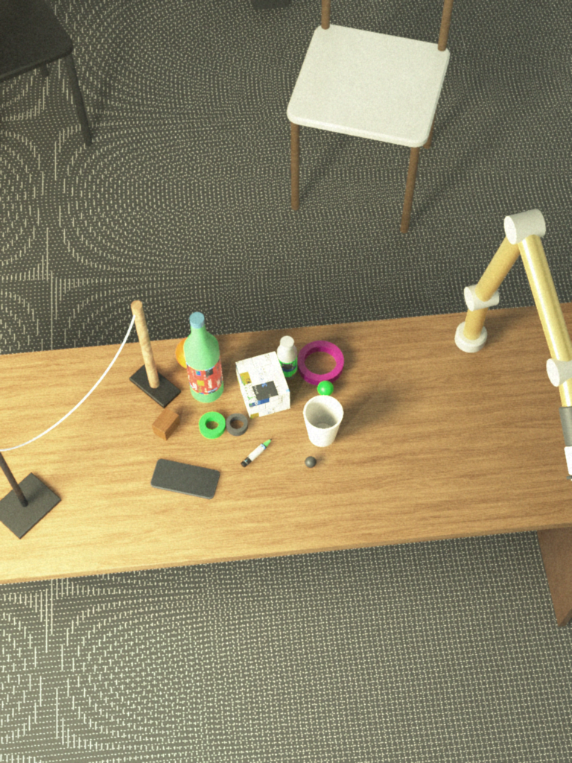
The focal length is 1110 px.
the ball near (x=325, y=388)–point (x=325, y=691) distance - 0.9 meters
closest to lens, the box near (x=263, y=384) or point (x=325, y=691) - The box near (x=263, y=384)
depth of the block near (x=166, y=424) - 2.5 meters
